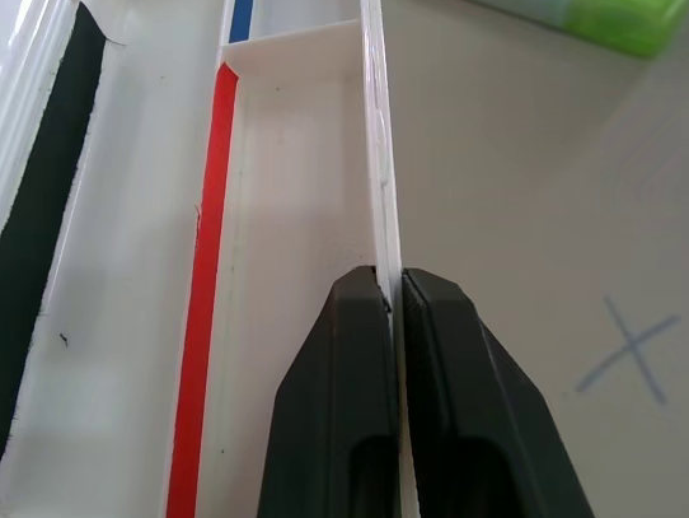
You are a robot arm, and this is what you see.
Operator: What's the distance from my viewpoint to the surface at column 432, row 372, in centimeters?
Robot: ~6.6 cm
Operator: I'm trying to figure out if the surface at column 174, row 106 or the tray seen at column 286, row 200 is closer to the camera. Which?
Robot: The tray seen at column 286, row 200
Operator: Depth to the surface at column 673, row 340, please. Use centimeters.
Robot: ~11.6 cm
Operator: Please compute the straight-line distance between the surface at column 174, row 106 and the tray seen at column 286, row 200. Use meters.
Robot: ~0.053 m
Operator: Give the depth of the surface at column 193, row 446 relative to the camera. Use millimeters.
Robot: ~102 mm
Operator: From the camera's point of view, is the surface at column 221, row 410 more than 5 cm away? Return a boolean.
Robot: True
